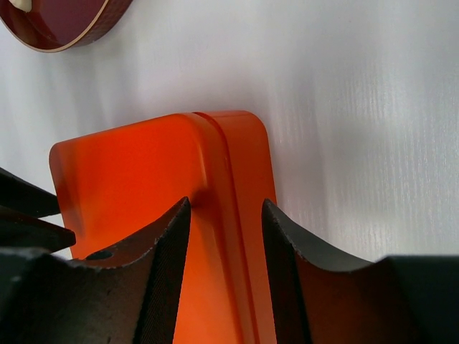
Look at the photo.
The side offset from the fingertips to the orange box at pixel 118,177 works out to 71 millimetres to the left.
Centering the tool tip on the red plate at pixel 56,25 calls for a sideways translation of 187 millimetres to the left.
